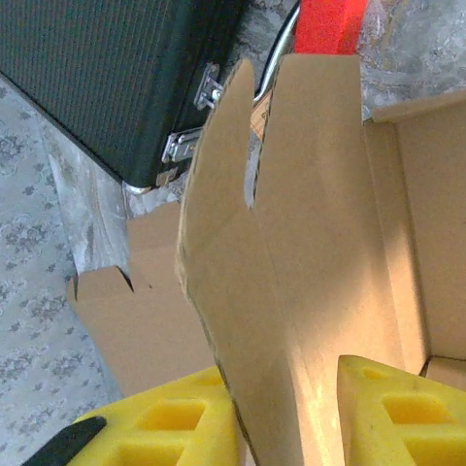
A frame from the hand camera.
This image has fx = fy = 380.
Are the parallel jaws to the left of the red block seen at [329, 23]?
Answer:
yes
Looking at this image, if the gripper moves 22 cm forward, will the fingertips travel beyond the red block seen at [329, 23]?
Answer:
yes
Moving the red block seen at [329, 23] horizontally to reach the black case seen at [111, 68]: right or left?
Answer:
left
